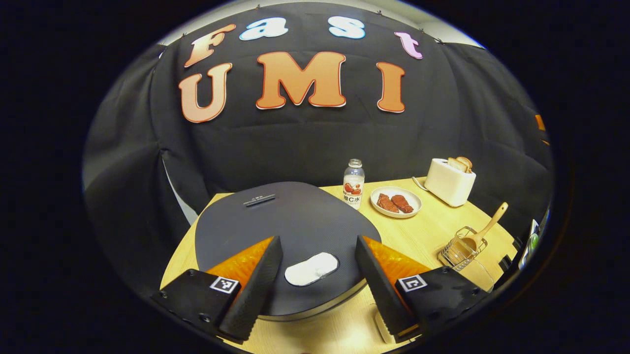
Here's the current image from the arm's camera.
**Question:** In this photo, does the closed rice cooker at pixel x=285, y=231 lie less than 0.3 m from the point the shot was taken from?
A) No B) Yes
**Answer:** B

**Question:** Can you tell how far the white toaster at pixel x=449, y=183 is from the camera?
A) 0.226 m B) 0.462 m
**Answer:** B

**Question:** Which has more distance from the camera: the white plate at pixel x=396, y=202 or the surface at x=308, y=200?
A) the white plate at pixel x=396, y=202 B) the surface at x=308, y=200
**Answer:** A

